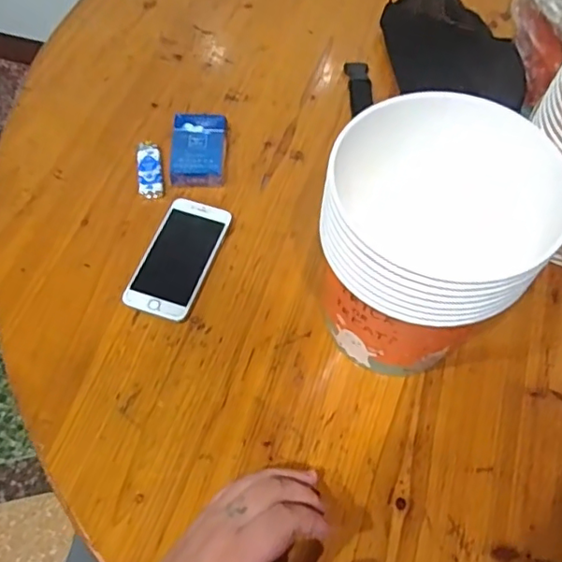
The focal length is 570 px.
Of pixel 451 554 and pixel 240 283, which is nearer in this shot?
pixel 451 554

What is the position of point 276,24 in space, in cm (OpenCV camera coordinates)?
(-0.7, -33.5, 76.2)

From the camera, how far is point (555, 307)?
1.833 feet

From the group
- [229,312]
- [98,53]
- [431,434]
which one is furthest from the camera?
[98,53]

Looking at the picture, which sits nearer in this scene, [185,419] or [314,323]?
[185,419]

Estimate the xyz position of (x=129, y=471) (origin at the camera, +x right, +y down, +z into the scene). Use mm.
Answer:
(-124, 157, 456)

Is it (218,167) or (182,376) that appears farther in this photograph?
(218,167)

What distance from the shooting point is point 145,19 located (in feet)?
2.46

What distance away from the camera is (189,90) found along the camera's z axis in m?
0.69

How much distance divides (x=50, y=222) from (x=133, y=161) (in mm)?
112

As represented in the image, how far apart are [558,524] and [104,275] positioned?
17.95 inches

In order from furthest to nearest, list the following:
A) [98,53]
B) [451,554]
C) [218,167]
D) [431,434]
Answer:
[98,53] → [218,167] → [431,434] → [451,554]

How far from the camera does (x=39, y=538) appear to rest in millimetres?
1099

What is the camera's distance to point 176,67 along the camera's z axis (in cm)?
70.8

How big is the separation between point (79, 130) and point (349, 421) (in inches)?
17.40

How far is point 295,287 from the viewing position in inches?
22.02

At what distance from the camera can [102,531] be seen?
1.429 feet

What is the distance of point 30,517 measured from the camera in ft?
3.69

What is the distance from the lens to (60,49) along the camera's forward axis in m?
0.71

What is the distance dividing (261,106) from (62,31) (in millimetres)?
275

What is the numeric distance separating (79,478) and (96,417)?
0.05m

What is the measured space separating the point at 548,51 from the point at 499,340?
0.30 meters

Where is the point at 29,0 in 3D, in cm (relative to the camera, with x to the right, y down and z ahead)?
(-69.8, -77.5, 160.2)
